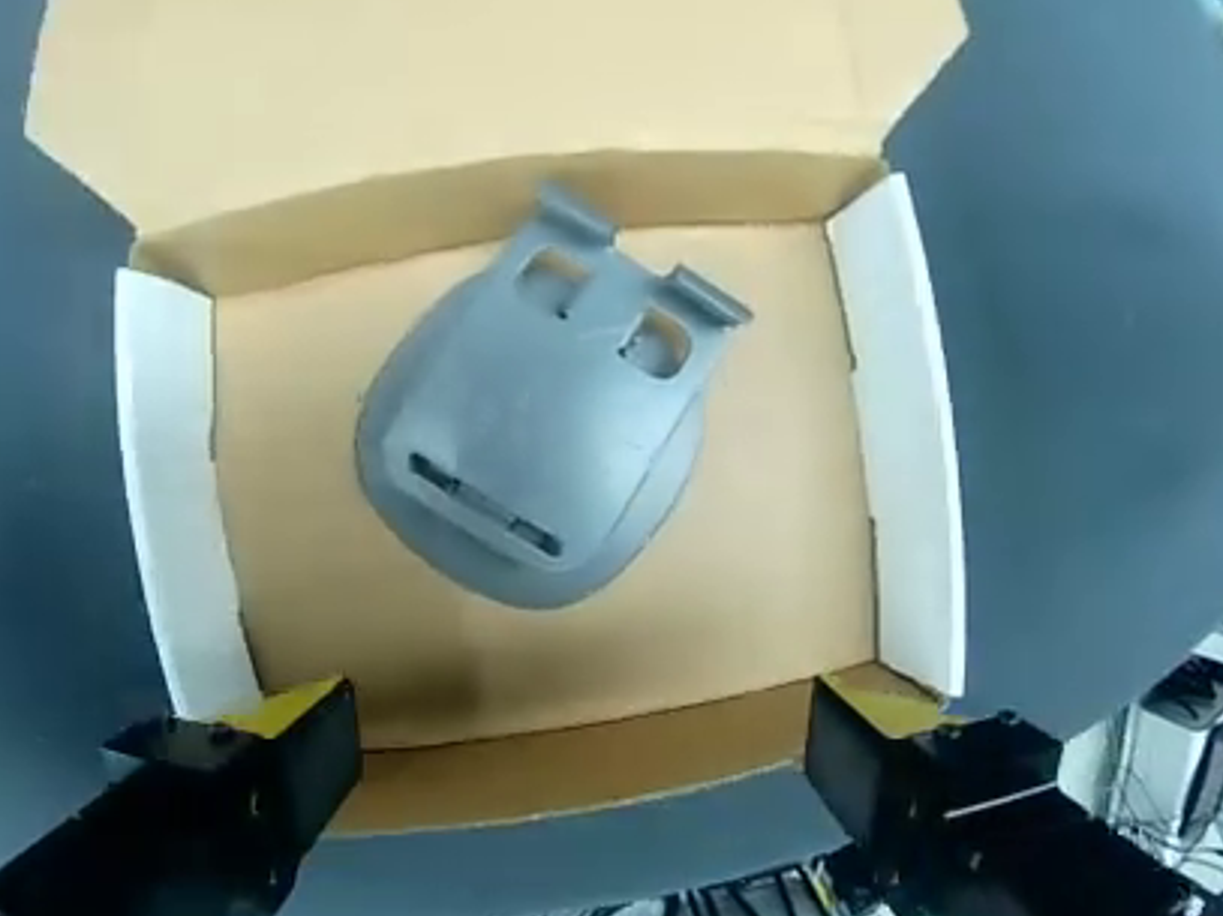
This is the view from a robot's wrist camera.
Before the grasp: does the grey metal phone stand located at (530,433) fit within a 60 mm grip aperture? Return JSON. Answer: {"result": false}
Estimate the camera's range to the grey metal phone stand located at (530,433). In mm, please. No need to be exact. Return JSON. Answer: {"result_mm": 161}
